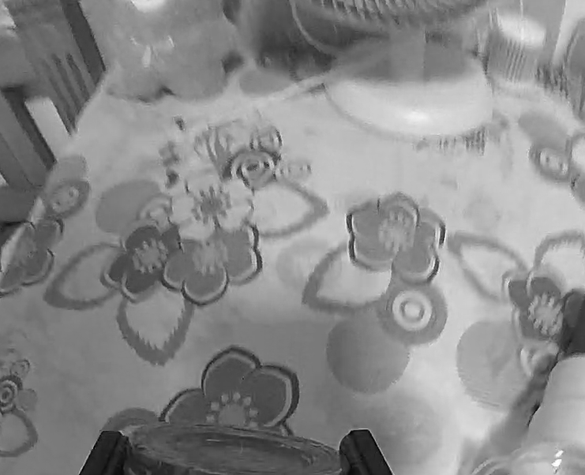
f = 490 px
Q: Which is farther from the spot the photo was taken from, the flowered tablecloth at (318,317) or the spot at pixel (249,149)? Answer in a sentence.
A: In this photo, of the flowered tablecloth at (318,317) and the spot at pixel (249,149), the more distant one is the spot at pixel (249,149).
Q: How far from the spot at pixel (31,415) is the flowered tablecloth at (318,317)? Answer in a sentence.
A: As the crow flies, the flowered tablecloth at (318,317) to the spot at pixel (31,415) is 212 mm.
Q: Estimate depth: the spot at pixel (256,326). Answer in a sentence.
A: The camera is separated from the spot at pixel (256,326) by 321 mm.
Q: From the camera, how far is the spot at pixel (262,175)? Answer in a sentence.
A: The depth of the spot at pixel (262,175) is 412 mm.
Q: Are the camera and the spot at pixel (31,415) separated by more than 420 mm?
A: No
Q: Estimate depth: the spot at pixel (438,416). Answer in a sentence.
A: The spot at pixel (438,416) has a depth from the camera of 272 mm.
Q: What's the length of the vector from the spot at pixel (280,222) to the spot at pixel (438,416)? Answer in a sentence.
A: The real-world distance between the spot at pixel (280,222) and the spot at pixel (438,416) is approximately 187 mm.
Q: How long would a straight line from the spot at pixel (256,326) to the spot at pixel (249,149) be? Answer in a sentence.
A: The distance of the spot at pixel (256,326) from the spot at pixel (249,149) is about 181 mm.
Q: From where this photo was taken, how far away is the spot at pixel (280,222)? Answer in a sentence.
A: The distance between the camera and the spot at pixel (280,222) comes out to 378 mm.
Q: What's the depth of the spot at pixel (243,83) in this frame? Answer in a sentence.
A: Measured from the camera, the spot at pixel (243,83) is 508 mm away.
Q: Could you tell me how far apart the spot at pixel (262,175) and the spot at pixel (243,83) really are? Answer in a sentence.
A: The estimated distance from the spot at pixel (243,83) to the spot at pixel (262,175) is 152 mm.
